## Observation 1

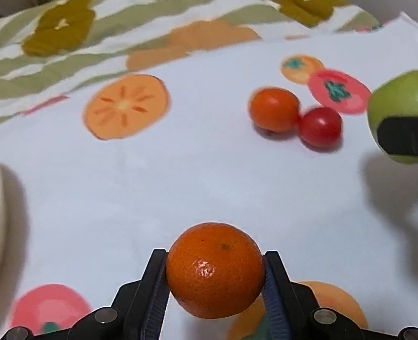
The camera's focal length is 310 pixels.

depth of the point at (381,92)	6 inches
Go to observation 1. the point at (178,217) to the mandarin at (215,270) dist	4 inches
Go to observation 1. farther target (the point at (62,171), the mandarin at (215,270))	the point at (62,171)
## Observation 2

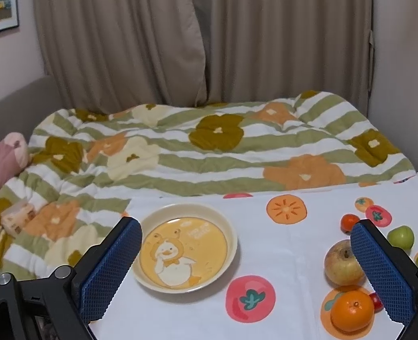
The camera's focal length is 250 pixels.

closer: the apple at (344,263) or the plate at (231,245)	the apple
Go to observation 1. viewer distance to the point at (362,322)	6 inches
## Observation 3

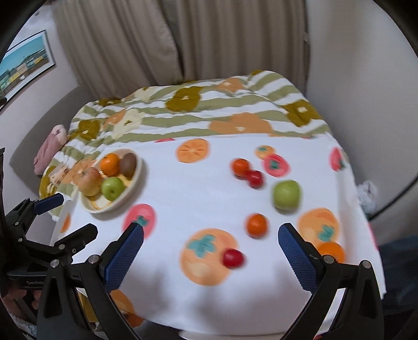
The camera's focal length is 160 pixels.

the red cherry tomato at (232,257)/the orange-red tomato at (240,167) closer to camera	the red cherry tomato
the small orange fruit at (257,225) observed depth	9 inches
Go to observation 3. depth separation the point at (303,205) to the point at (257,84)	26 inches
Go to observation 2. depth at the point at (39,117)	48 inches
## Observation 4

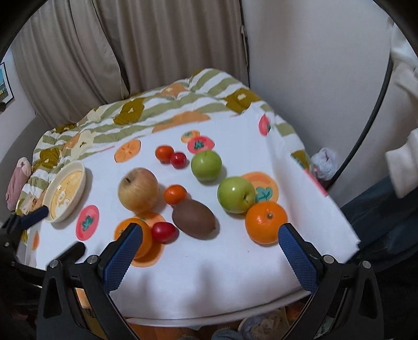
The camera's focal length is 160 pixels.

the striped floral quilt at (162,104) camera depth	32 inches
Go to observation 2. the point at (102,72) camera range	56 inches
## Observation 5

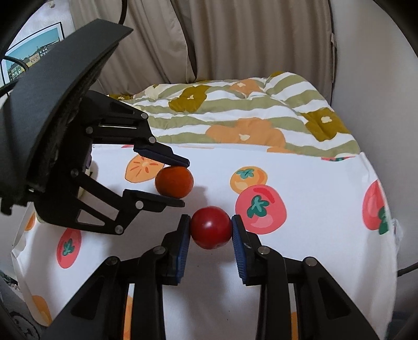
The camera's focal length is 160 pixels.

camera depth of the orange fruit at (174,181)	6 inches
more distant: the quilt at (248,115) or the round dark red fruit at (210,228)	the quilt
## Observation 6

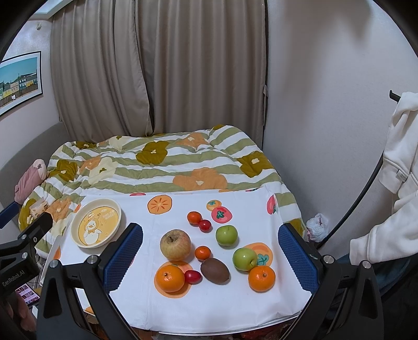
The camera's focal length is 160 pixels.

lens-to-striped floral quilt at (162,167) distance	38 inches
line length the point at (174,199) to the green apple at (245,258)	12 inches
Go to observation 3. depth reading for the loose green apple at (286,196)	9 inches
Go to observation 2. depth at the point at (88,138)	48 inches
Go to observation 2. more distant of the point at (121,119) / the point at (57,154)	the point at (121,119)
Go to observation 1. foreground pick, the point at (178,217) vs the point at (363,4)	the point at (178,217)
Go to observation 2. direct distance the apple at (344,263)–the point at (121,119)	57 inches
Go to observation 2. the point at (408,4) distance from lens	27 inches
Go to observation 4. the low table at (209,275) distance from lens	7 inches
